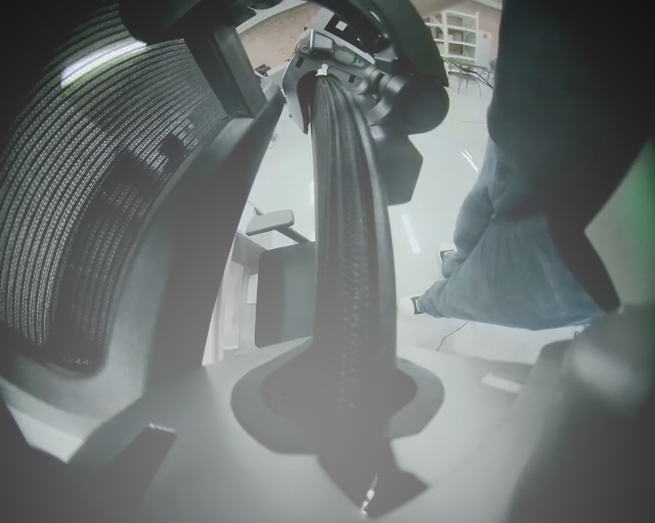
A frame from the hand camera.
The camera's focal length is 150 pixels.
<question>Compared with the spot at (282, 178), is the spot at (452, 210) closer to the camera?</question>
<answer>yes</answer>
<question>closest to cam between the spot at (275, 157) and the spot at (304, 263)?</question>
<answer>the spot at (304, 263)</answer>
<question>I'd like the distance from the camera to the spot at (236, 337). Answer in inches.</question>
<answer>33.8 in</answer>
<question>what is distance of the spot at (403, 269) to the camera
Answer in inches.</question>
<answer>39.7 in</answer>
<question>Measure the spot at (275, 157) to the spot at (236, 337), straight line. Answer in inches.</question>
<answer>97.3 in</answer>
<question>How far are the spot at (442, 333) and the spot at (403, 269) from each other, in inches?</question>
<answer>19.3 in</answer>
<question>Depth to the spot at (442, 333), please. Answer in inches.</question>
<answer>30.9 in</answer>
